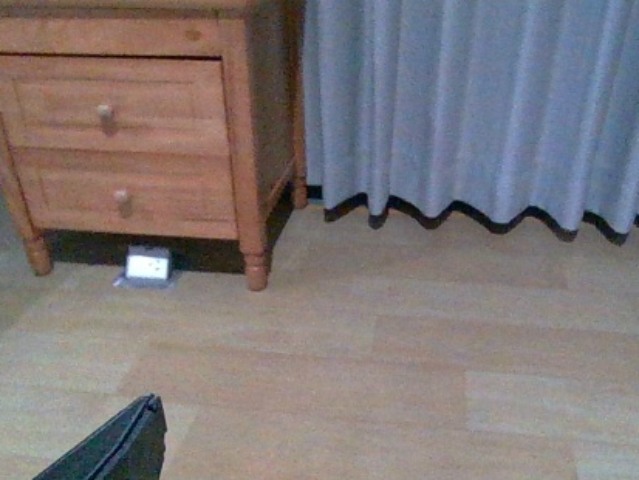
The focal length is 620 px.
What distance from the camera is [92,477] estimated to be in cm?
7.9

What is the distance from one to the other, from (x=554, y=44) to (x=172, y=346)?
85.9 centimetres

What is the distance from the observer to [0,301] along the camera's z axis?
1133mm

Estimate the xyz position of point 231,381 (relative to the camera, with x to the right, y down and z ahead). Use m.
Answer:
(-0.131, 0.213, 0.923)

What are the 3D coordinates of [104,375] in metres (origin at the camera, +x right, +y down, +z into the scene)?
(-0.326, 0.206, 0.945)

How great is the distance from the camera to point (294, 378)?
3.022ft

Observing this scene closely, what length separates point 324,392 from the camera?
89.4 cm

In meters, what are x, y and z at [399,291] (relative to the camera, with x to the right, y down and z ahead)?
(0.147, 0.095, 1.118)

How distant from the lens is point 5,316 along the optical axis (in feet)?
3.587

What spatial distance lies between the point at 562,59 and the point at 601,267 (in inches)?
15.69

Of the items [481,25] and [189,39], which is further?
[481,25]

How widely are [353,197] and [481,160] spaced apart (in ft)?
1.064

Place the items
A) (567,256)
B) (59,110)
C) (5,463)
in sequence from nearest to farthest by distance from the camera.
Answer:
(5,463) → (59,110) → (567,256)

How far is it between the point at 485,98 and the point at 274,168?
1.444ft

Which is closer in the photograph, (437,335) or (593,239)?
(437,335)

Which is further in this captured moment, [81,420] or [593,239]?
[593,239]

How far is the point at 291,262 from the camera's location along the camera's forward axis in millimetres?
1219

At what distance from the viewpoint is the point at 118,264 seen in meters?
1.234

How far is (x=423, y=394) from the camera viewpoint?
88.1cm

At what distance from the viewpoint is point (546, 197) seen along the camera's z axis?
1268 millimetres

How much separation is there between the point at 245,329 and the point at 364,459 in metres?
0.343

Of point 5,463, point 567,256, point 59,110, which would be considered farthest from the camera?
point 567,256

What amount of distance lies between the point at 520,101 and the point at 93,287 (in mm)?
869
